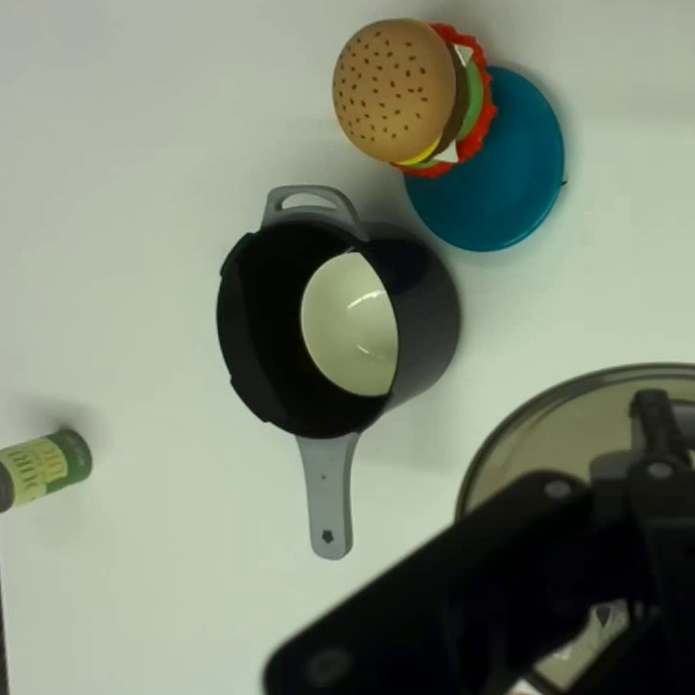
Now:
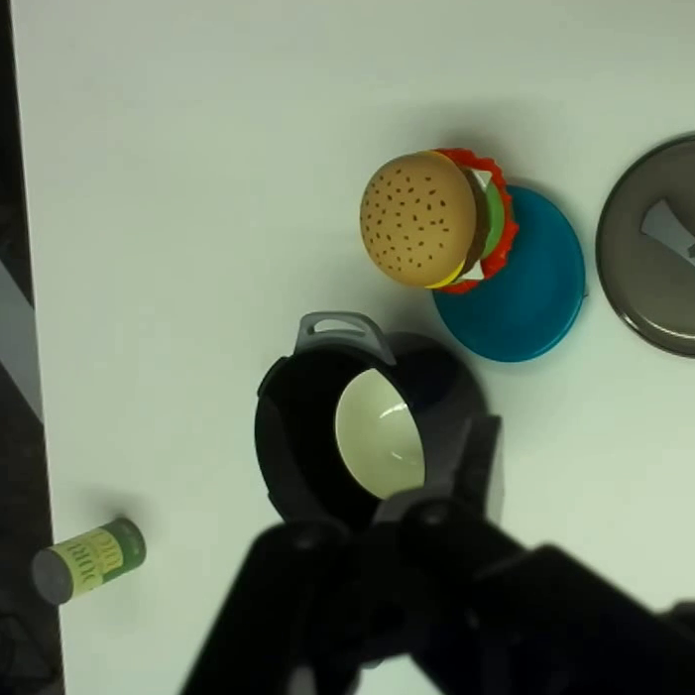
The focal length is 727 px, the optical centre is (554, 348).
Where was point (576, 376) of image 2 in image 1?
[551, 267]
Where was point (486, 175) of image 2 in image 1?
[467, 52]
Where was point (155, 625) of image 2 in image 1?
[101, 540]
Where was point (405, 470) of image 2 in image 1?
[374, 365]
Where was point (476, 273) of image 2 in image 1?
[451, 154]
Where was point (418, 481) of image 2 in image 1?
[388, 377]
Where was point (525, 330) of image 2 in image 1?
[501, 218]
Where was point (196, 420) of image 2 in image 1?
[149, 322]
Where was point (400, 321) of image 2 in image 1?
[368, 211]
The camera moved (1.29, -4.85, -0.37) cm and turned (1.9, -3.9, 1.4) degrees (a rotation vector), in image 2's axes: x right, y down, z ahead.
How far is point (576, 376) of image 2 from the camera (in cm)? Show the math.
In image 1: (551, 267)
Lens distortion: small
Without the rotation = (551, 267) rotated by (-1.9, 3.9, -1.4) degrees = (599, 291)
Disparity in y = 291 - 376 = -85 px
Pixels from centre = 291 - 348 = -57 px
Depth = (focal length * move down - pixels from centre * move ahead) / disparity = (727 * (-4.85) - (-57) * (-0.37)) / (-85) = (-3525.95 - 21.09) / (-85) = -3547.04 / (-85) = 41.7 cm
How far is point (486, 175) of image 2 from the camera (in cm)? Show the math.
In image 1: (467, 52)
Lens distortion: small
Without the rotation = (467, 52) rotated by (-1.9, 3.9, -1.4) degrees = (511, 83)
Disparity in y = 83 - 175 = -92 px
Pixels from centre = 83 - 348 = -265 px
Depth = (focal length * move down - pixels from centre * move ahead) / disparity = (727 * (-4.85) - (-265) * (-0.37)) / (-92) = (-3525.95 - 98.05) / (-92) = -3624 / (-92) = 39.4 cm
